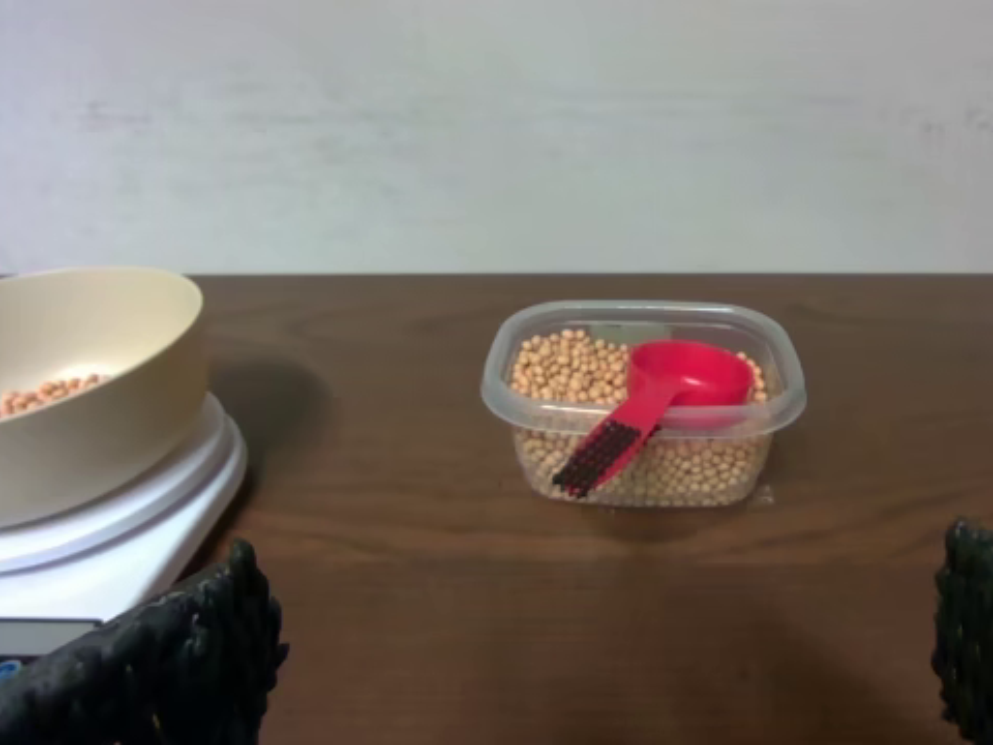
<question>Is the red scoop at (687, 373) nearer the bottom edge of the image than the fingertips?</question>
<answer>No.</answer>
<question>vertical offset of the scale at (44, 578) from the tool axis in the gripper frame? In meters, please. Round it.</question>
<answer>The gripper should go 0.13 meters down.</answer>
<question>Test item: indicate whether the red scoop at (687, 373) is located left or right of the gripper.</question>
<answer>It's right for the red scoop at (687, 373).</answer>
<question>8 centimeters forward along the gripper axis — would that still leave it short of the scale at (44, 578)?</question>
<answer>Yes</answer>
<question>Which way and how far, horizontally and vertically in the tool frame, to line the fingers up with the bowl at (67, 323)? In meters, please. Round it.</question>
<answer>Shift 0.30 meters left and 0.06 meters down.</answer>
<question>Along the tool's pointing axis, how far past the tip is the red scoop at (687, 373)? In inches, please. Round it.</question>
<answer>About 10 inches, forward only.</answer>
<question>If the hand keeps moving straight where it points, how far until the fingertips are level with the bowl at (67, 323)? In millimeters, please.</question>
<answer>Approximately 275 millimeters.</answer>
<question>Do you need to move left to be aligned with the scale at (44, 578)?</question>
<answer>Yes</answer>
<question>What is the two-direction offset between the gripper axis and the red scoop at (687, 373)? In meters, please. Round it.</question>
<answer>It's 0.05 meters right and 0.07 meters down.</answer>
